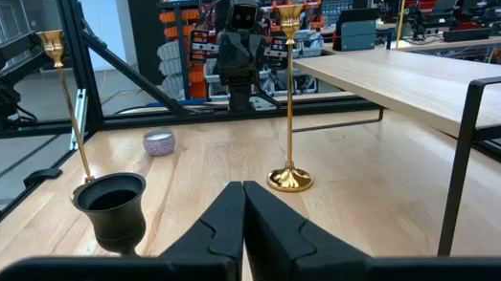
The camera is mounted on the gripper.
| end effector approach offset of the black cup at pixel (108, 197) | 3 centimeters. |
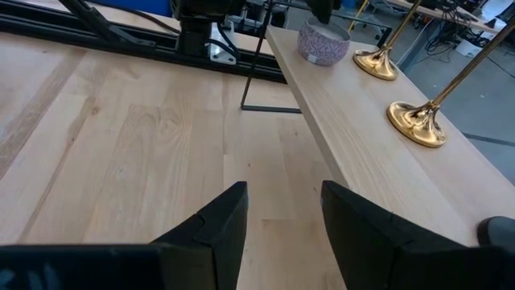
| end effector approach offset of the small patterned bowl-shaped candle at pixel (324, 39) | 22 centimeters. |
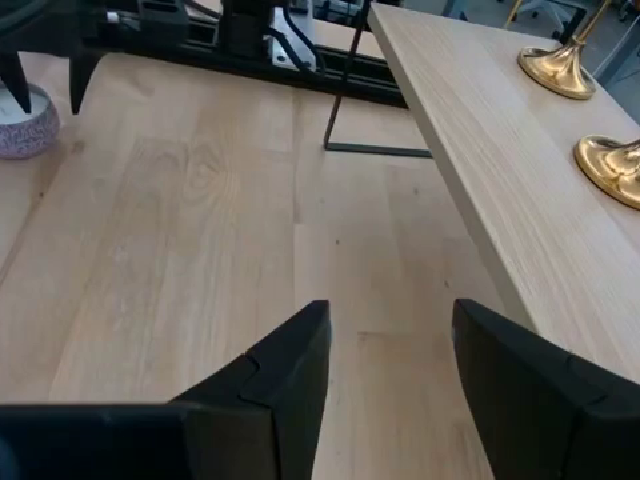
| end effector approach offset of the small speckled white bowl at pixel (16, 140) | 23 centimeters. |
